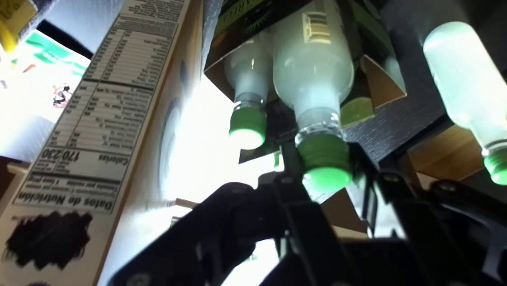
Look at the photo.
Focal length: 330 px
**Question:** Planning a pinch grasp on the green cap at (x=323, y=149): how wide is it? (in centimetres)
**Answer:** From the image, the width of the green cap at (x=323, y=149) is estimated at 2.1 centimetres.

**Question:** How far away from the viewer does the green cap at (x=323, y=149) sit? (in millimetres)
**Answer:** The distance from the camera to the green cap at (x=323, y=149) is 154 millimetres.

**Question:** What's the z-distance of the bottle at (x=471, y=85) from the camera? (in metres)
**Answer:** The camera sees the bottle at (x=471, y=85) at a depth of 0.278 metres.

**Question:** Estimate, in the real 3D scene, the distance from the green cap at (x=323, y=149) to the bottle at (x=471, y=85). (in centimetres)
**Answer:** The bottle at (x=471, y=85) lies at a distance from the green cap at (x=323, y=149) of about 19.7 centimetres.

